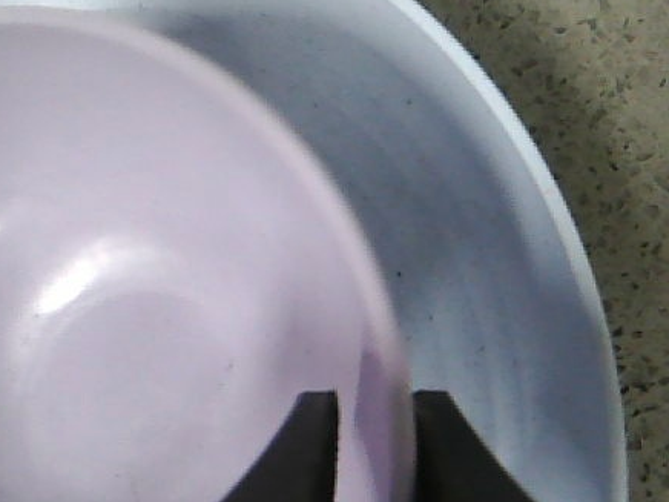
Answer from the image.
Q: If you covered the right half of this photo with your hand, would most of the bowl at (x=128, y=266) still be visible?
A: Yes.
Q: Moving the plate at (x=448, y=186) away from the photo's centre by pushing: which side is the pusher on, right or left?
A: Left.
